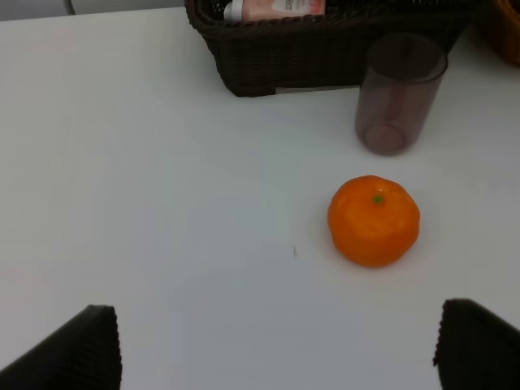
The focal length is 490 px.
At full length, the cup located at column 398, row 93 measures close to 116 mm.
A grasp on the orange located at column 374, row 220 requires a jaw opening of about 74 mm.
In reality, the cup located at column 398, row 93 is 67 mm wide.
